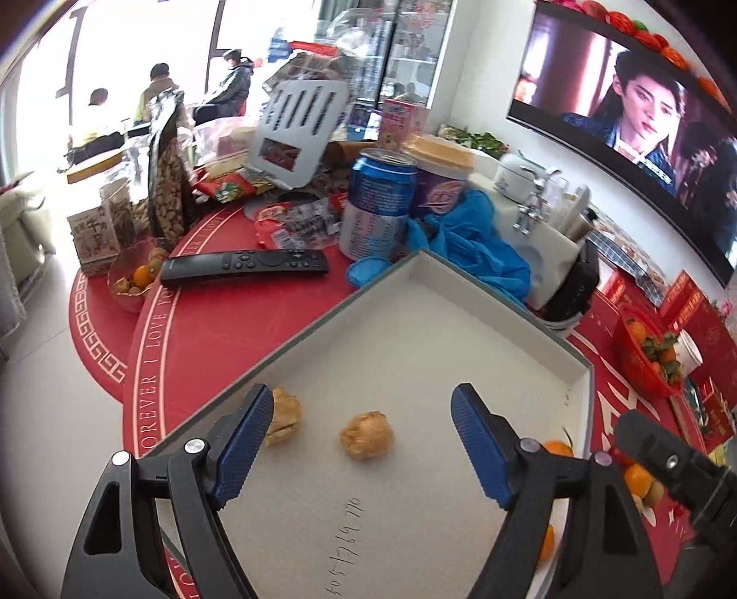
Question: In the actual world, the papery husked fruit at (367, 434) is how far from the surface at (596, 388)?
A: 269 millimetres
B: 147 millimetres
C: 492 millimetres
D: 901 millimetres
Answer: A: 269 millimetres

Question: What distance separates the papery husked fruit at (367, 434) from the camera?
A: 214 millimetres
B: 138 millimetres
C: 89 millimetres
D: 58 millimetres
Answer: B: 138 millimetres

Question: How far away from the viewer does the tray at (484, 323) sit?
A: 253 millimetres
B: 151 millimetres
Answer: A: 253 millimetres

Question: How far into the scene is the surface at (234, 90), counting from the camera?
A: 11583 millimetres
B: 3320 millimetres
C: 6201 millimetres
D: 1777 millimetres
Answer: D: 1777 millimetres

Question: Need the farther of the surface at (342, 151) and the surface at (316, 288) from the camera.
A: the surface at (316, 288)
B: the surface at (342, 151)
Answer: B: the surface at (342, 151)

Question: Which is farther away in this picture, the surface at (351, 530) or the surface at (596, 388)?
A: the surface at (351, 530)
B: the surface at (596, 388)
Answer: B: the surface at (596, 388)

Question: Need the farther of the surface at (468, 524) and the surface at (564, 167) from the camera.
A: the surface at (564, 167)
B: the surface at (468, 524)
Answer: A: the surface at (564, 167)

